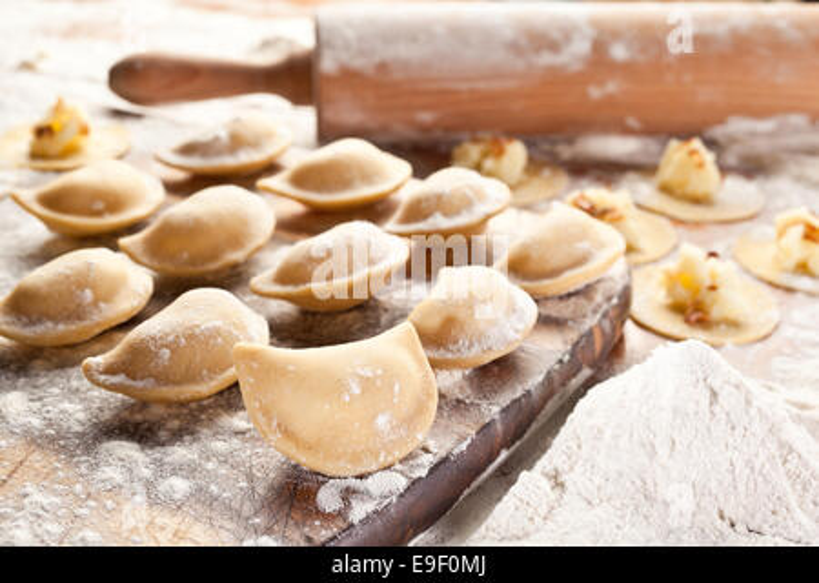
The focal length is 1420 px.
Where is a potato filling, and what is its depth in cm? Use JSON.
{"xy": [705, 288], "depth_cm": 68.4}
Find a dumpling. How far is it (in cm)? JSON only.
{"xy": [341, 399], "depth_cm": 53.1}
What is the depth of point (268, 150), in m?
0.765
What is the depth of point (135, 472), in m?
0.532
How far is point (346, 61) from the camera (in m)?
0.841
